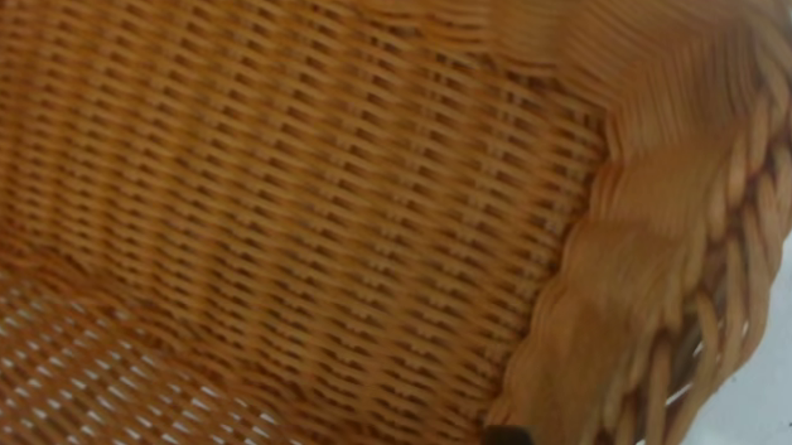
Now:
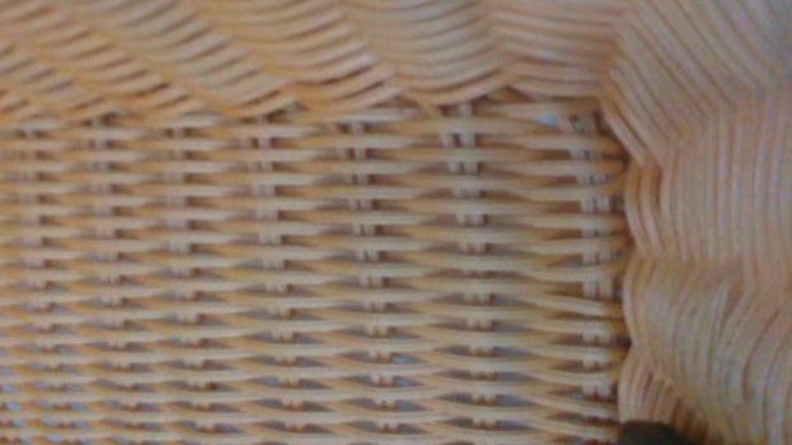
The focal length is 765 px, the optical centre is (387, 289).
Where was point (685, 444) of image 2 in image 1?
on the gripper
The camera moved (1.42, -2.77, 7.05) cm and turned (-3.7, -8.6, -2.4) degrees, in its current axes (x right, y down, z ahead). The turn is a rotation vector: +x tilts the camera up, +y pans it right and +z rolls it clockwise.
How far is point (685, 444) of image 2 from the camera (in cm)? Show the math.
In image 1: it moves with the camera, so can't triangulate
Depth by eye ≈ 11.6 cm
